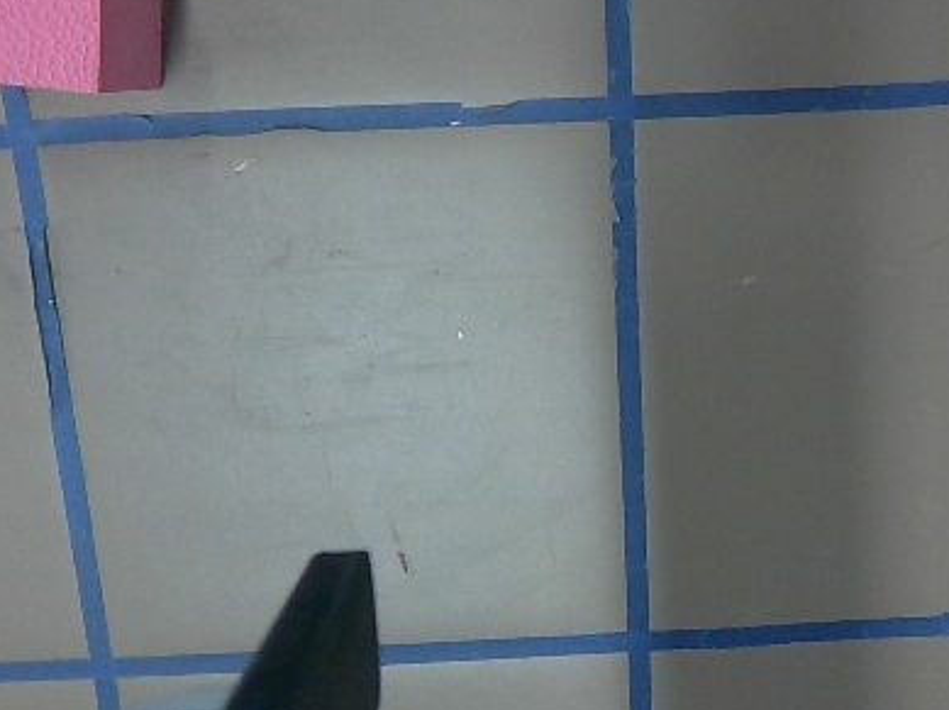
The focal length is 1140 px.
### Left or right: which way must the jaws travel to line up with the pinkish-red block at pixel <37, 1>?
left

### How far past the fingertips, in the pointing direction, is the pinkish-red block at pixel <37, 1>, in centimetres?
24.5

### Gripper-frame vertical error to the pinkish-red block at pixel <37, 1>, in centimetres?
up 8.8

